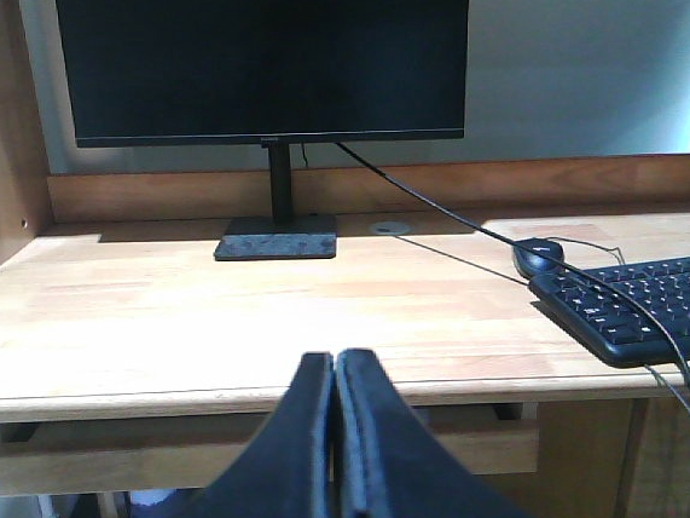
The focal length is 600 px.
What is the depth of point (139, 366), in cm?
58.5
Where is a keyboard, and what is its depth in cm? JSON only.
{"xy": [679, 288], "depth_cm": 65.0}
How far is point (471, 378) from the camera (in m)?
0.55
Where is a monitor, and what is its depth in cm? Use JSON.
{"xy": [271, 61], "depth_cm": 83.0}
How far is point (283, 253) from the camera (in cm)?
84.7
